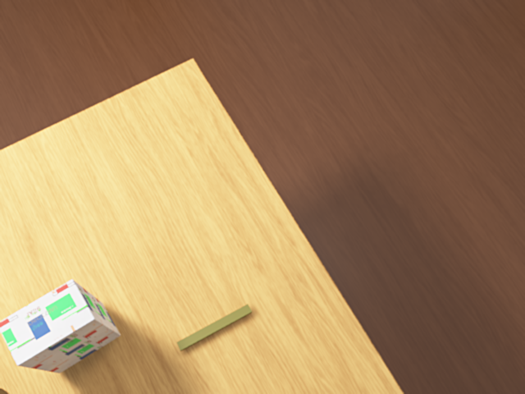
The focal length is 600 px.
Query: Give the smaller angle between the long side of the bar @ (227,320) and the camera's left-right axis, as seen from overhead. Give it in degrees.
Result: Roughly 29°.
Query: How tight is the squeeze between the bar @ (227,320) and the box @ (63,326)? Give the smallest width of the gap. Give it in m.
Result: Roughly 0.085 m.
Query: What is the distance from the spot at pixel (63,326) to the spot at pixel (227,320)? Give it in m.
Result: Roughly 0.261 m.
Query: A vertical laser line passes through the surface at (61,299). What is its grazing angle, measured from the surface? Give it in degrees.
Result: Roughly 90°.
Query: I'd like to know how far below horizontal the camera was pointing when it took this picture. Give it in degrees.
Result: Roughly 71°.
